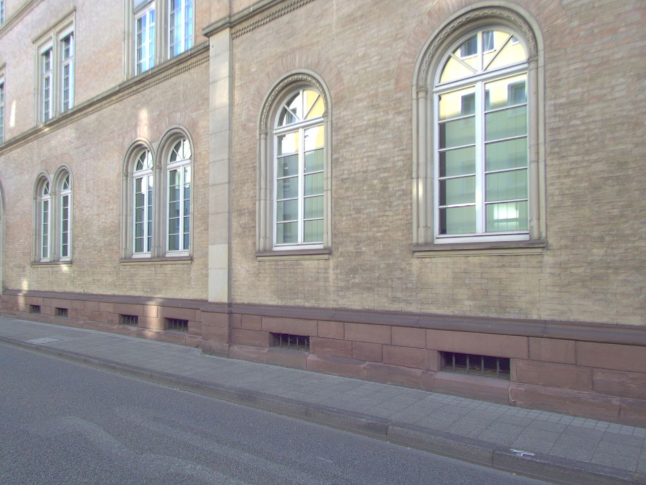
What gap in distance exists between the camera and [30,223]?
1471cm

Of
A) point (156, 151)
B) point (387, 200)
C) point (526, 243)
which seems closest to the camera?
point (526, 243)

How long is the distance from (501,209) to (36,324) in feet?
43.1

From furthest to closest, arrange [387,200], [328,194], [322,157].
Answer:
[322,157]
[328,194]
[387,200]

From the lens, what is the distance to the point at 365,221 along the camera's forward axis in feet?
23.4

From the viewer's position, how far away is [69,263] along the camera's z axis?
1288 cm

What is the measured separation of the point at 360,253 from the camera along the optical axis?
7168 millimetres

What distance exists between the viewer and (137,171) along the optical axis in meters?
11.6

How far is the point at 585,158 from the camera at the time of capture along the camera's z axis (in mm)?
5642

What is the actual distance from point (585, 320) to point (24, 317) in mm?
15083

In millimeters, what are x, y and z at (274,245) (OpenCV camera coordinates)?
(-836, 55, 8394)

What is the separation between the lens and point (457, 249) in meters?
6.33

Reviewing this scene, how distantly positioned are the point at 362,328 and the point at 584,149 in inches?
130

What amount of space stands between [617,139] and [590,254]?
3.76 ft

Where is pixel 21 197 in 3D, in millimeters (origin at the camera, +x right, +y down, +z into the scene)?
(-10041, -1493, 15340)

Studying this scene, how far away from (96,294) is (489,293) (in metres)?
9.82

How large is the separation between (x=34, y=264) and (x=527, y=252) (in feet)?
45.9

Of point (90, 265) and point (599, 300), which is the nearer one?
point (599, 300)

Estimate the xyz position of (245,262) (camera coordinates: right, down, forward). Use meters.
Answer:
(-1.35, 0.34, 8.52)

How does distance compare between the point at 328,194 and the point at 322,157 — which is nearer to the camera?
the point at 328,194

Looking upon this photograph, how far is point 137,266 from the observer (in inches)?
435

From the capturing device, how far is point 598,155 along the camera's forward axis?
5585 millimetres
